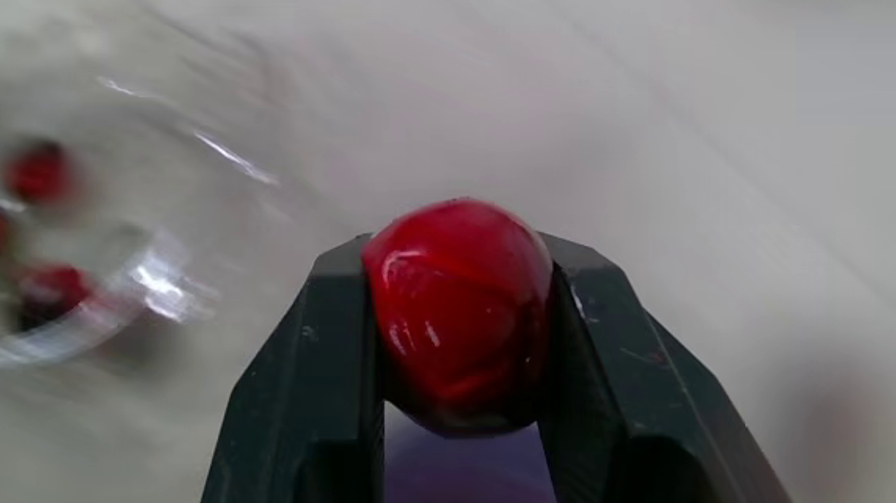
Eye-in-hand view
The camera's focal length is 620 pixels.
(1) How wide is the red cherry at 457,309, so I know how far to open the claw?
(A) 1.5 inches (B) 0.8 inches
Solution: B
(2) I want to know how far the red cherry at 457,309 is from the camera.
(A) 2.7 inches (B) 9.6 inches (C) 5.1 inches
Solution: A
